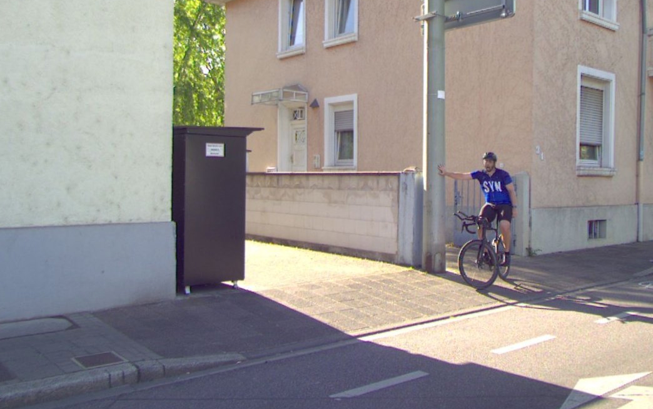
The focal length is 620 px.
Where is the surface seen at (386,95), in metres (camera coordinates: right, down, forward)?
(1.46, -2.56, 15.08)

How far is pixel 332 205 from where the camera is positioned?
37.6ft

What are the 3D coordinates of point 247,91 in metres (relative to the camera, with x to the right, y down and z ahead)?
(-2.54, -3.51, 19.87)

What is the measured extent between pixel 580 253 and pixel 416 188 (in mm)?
4401

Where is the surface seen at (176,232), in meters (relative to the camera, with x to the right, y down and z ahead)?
(-1.75, 0.31, 7.22)

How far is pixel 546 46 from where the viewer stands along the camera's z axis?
40.1 feet

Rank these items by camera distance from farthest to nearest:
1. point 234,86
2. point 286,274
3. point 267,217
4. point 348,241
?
point 234,86 > point 267,217 > point 348,241 > point 286,274

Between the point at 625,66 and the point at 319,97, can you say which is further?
the point at 319,97

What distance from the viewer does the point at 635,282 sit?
9588 mm

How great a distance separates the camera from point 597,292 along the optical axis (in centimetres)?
875

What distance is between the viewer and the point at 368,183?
1068 centimetres

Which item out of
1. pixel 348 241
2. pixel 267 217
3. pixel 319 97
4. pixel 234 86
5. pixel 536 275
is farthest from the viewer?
pixel 234 86

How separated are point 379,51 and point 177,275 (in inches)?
376

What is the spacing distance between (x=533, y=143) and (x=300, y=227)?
4.84m

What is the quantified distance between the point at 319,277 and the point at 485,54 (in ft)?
22.1

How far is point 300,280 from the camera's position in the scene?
840 cm

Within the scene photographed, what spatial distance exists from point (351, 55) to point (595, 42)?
581 centimetres

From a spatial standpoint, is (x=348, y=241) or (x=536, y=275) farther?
(x=348, y=241)

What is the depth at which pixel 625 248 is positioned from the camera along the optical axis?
13.0 meters

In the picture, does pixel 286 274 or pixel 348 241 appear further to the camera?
pixel 348 241

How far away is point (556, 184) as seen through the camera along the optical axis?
12.6 meters

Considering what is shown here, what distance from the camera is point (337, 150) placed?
16936mm

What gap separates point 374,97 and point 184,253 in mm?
8992
